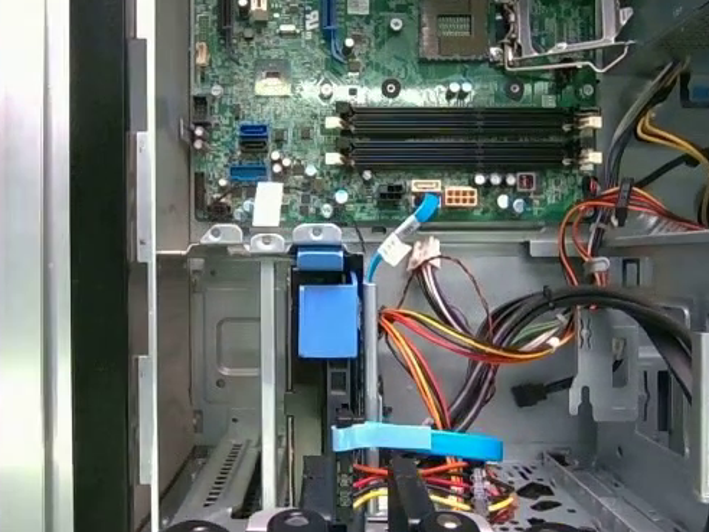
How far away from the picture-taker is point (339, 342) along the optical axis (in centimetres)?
20.4

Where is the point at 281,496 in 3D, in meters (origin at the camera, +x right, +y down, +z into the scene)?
(-0.027, 0.084, 0.207)

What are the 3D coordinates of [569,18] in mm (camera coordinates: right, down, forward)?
(130, -149, 347)

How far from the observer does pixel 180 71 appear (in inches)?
12.35

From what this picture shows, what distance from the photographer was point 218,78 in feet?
1.107

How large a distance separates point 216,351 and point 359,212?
12.4cm

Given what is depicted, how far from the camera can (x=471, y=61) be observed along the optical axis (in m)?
0.345

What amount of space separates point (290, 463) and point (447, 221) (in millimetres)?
194

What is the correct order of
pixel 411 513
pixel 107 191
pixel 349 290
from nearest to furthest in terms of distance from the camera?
pixel 411 513
pixel 107 191
pixel 349 290

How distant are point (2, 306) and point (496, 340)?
1.000ft

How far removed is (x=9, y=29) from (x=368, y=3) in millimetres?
229

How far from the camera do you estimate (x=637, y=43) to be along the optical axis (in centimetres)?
32.1

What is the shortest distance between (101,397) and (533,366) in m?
0.267

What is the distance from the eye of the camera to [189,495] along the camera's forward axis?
0.260 m

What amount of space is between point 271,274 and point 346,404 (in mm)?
55

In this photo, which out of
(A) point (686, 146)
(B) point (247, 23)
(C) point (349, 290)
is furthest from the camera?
(B) point (247, 23)

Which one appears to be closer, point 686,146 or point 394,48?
point 686,146

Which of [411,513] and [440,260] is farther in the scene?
[440,260]

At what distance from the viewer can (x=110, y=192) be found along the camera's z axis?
0.184 metres

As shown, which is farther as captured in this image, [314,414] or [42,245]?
[42,245]

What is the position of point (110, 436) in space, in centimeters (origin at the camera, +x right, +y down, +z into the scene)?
(-8.1, 5.6, 18.4)

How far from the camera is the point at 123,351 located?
7.27 inches

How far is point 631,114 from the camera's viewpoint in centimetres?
34.1
